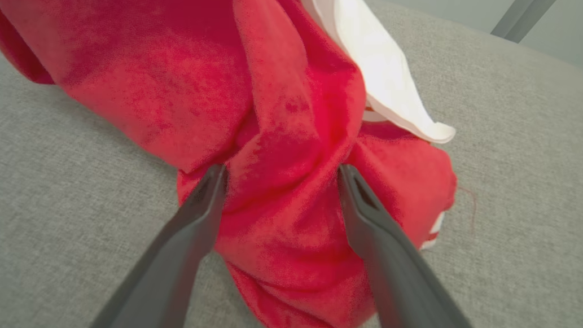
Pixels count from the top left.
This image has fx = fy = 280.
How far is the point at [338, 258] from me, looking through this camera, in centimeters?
around 9.2 cm
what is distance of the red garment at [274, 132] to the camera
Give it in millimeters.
around 87 mm
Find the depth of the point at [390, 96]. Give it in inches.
around 5.2 in
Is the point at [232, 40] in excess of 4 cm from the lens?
yes
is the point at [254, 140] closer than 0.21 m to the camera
yes
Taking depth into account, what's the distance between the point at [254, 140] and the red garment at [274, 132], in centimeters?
around 0.7 cm
